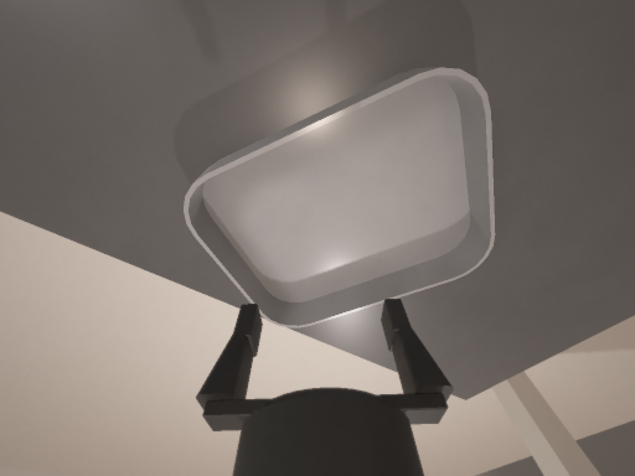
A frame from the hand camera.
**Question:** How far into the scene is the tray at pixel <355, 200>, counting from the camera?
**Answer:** ~22.8 cm.

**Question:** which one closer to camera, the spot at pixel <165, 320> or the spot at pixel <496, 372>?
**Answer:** The spot at pixel <496, 372>.

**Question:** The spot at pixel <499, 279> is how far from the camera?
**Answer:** ~29.7 cm.

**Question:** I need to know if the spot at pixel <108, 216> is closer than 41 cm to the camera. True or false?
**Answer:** True.

